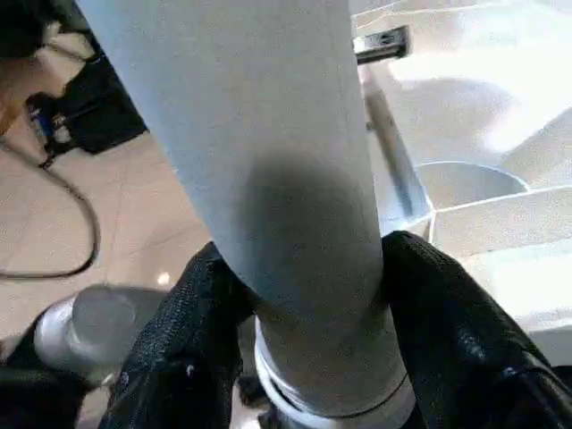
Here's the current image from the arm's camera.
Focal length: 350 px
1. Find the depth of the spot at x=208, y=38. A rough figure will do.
2 inches.
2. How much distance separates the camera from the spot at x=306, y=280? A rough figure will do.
3 inches.
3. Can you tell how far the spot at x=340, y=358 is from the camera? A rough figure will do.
4 inches.
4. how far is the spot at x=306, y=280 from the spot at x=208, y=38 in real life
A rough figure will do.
2 inches.
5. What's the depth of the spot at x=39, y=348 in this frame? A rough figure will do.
11 inches.
